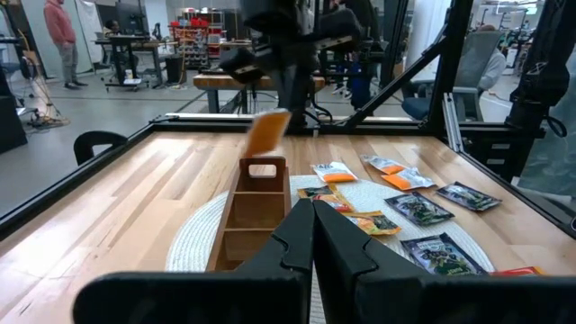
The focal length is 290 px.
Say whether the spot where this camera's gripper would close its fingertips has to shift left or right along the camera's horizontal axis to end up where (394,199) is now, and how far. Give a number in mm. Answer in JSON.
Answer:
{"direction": "right", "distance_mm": 149}

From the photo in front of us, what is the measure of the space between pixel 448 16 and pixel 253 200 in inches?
23.70

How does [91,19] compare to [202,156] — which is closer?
[202,156]

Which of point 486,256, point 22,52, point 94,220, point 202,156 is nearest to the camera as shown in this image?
point 486,256

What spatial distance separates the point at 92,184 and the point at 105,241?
0.183m

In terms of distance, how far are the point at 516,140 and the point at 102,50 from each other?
5.114m

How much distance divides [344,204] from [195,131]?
0.486m

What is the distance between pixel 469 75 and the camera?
1559 millimetres

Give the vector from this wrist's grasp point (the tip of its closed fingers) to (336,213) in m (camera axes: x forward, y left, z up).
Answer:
(-0.019, -0.004, 0.004)

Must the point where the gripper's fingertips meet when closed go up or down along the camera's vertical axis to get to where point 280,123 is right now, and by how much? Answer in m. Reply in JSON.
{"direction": "up", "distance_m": 0.069}

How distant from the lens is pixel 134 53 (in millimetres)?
4259

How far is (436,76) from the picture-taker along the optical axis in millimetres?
691

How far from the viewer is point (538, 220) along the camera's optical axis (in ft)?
1.311

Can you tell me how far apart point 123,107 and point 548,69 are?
3.828 meters

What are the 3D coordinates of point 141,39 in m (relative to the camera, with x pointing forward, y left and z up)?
(3.820, 1.967, 1.661)

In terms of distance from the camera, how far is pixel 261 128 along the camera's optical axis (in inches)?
13.87

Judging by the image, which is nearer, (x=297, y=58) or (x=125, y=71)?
(x=297, y=58)

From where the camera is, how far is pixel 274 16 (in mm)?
337

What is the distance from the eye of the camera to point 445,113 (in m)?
0.690

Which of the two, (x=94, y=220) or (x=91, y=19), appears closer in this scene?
(x=94, y=220)

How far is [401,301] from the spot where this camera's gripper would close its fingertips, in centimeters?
6.8

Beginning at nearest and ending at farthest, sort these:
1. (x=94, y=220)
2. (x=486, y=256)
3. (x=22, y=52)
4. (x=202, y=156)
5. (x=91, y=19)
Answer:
(x=486, y=256)
(x=94, y=220)
(x=202, y=156)
(x=22, y=52)
(x=91, y=19)

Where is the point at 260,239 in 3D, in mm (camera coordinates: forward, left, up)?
(315, 32, -81)

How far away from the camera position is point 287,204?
34.6cm

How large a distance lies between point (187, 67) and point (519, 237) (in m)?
4.117

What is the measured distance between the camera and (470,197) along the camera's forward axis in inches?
17.87

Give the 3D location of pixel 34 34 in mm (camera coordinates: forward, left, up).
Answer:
(3459, 3066, 1558)
